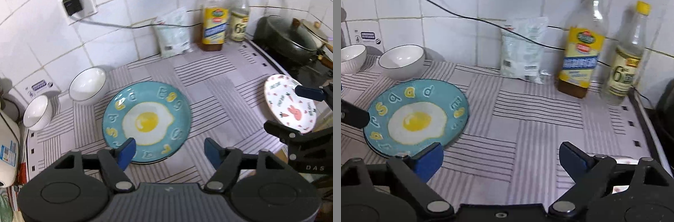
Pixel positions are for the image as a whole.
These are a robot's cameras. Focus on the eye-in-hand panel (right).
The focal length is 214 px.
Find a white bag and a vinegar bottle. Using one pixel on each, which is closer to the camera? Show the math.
White bag: pixel (523, 50), depth: about 45.5 cm
Vinegar bottle: pixel (627, 59), depth: about 38.2 cm
Comparison: 38.2 < 45.5
Closer to the camera: vinegar bottle
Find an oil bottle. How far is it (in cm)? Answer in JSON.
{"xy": [583, 50], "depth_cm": 40.4}
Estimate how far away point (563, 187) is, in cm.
29.8
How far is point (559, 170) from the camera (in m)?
0.322
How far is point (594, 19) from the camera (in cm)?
37.3
